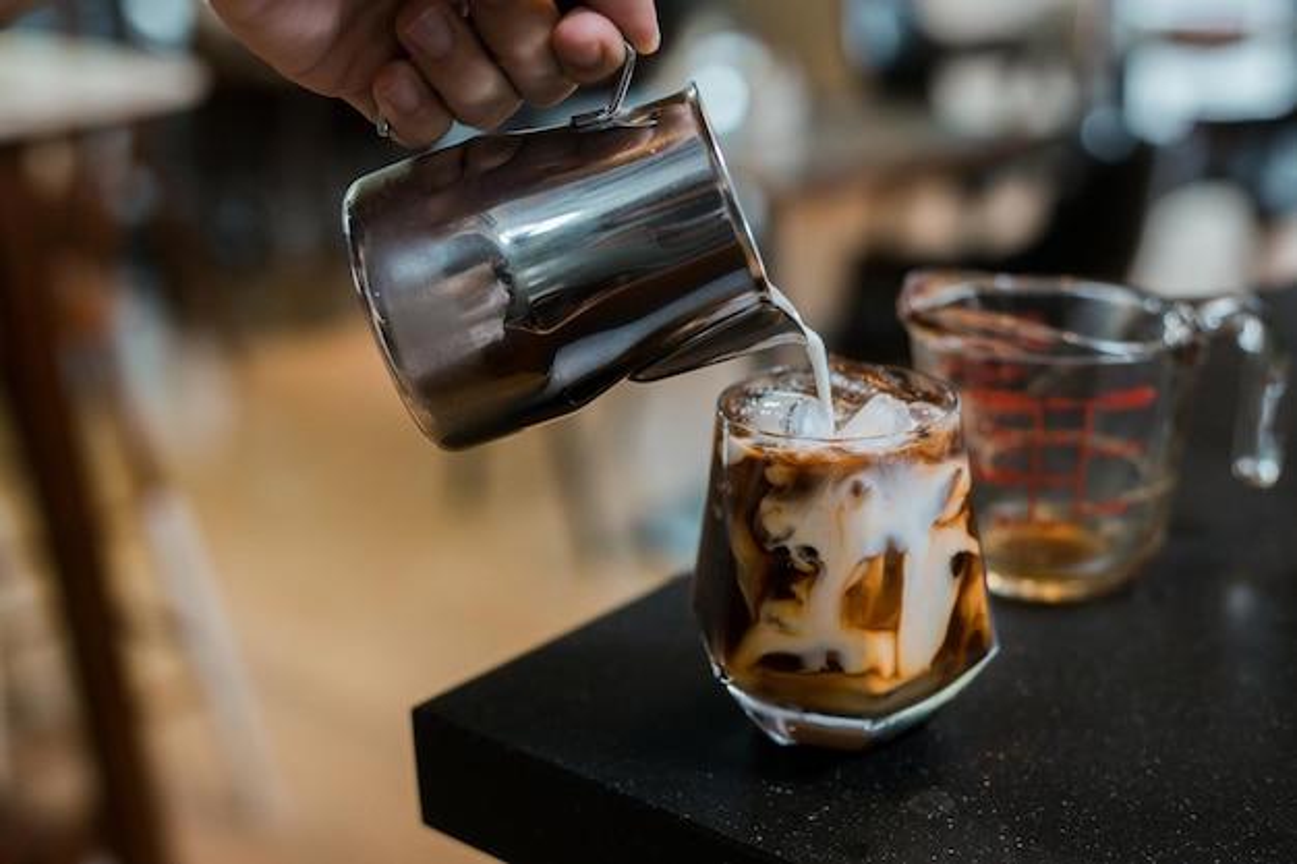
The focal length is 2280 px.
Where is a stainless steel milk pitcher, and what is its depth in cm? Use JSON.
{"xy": [556, 266], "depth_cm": 62.0}
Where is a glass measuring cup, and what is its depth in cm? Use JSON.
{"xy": [1084, 413], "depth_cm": 75.5}
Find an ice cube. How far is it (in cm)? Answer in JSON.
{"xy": [881, 419], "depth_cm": 64.5}
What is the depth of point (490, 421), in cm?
63.9
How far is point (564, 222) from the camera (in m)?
0.622
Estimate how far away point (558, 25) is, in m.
0.671
